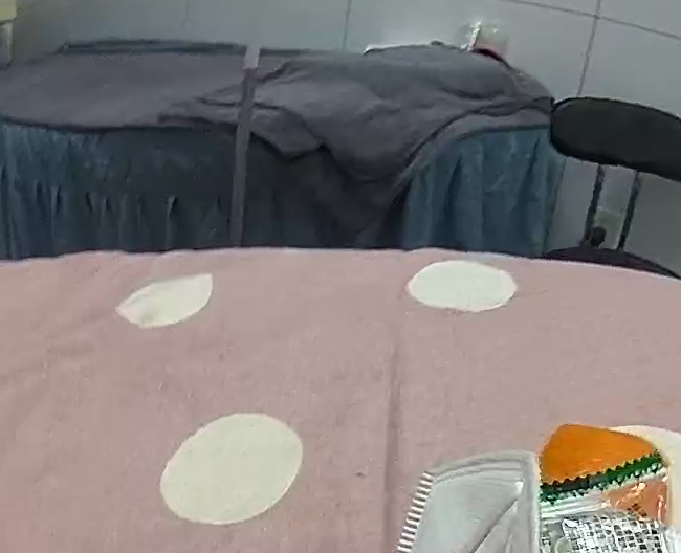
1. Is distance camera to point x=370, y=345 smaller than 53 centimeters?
yes
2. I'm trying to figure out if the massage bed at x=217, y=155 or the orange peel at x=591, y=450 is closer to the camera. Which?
the orange peel
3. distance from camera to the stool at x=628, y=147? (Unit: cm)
111.5 centimeters
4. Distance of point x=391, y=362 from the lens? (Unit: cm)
34.6 centimeters
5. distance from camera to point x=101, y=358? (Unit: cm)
38.0 centimeters
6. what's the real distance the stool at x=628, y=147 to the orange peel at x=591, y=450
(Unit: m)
1.044 meters
